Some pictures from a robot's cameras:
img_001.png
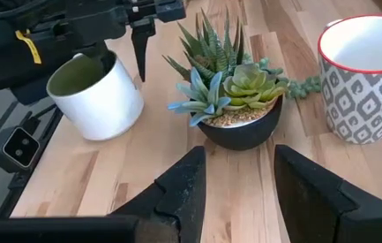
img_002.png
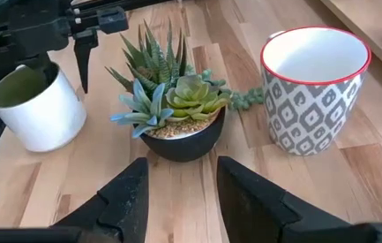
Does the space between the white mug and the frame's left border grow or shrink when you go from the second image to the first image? Grow
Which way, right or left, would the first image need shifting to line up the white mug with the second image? Left
